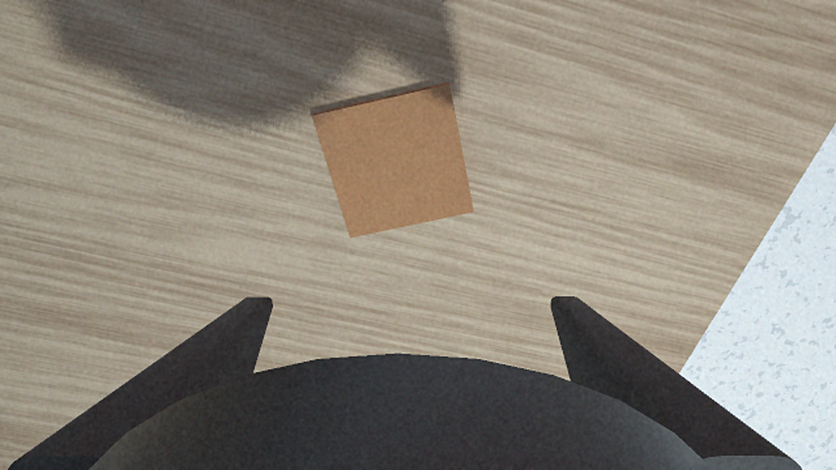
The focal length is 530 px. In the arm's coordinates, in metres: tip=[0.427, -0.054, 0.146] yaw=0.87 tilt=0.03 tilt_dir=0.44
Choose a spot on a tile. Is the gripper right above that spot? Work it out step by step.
Tile: at (396, 159)
Going straight down, the gripper lands at: (409, 189)
Offset right in the image ~ -0.005 m
Offset up in the image ~ 0.010 m
Image right, in the arm's axes = (cos(yaw), sin(yaw)) = (cos(0.87), sin(0.87)) = (0.645, 0.764)
Image up, in the arm's axes = (-sin(yaw), cos(yaw)) = (-0.764, 0.645)
Move = offset right * image right + offset up * image up = -0.005 * (0.645, 0.764) + 0.010 * (-0.764, 0.645) = (-0.011, 0.003) m
Goal = tip + move = (0.427, -0.054) + (-0.011, 0.003) = (0.416, -0.051) m
Length of the move = sqrt((-0.011)**2 + 0.003**2) = 0.011 m
Lined up (within 0.02 m)? 0.011 < 0.02, so yes
